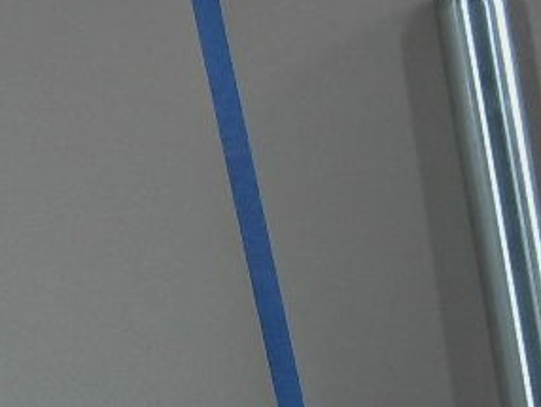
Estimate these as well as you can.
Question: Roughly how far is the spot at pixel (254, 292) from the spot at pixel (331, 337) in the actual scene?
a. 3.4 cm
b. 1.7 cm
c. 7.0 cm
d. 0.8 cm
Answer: a

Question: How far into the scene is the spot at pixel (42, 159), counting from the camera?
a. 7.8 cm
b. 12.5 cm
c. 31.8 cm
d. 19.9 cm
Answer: c

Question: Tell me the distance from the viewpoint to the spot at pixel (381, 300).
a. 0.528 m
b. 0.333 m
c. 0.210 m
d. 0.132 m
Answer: b

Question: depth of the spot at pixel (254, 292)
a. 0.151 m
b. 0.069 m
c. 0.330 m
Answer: c

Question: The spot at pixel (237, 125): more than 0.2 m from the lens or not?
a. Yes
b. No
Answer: a

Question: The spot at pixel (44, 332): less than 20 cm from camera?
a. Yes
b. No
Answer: b

